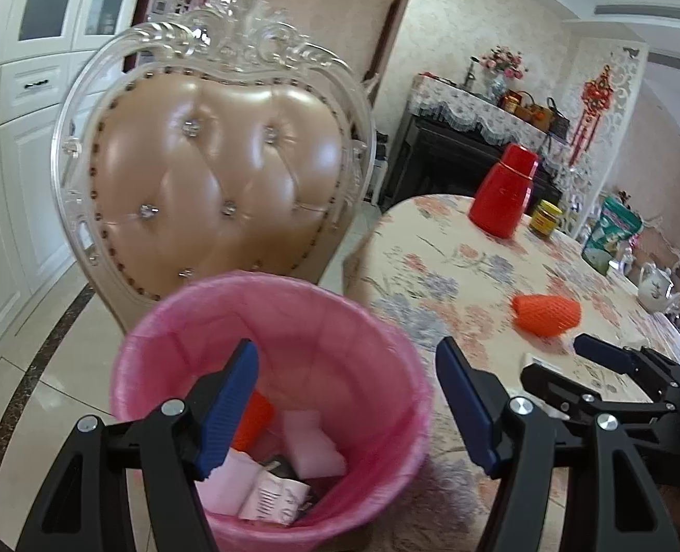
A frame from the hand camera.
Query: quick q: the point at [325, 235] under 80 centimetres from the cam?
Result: yes
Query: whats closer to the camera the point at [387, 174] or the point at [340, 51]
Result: the point at [387, 174]
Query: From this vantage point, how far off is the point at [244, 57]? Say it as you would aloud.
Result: thirty-nine centimetres
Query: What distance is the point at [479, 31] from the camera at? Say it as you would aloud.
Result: two hundred centimetres
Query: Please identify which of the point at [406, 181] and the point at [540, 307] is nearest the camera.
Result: the point at [540, 307]
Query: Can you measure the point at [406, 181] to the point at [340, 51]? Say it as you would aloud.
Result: two hundred eighteen centimetres
